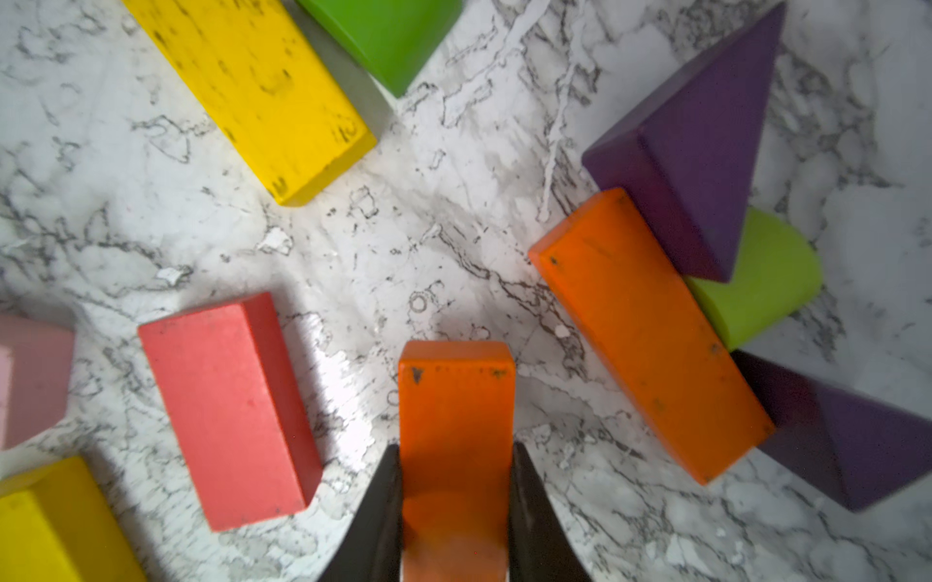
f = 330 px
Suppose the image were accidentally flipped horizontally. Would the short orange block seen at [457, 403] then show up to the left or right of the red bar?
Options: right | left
left
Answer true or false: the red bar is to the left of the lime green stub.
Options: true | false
true
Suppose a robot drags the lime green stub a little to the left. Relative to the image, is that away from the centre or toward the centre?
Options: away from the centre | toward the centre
toward the centre
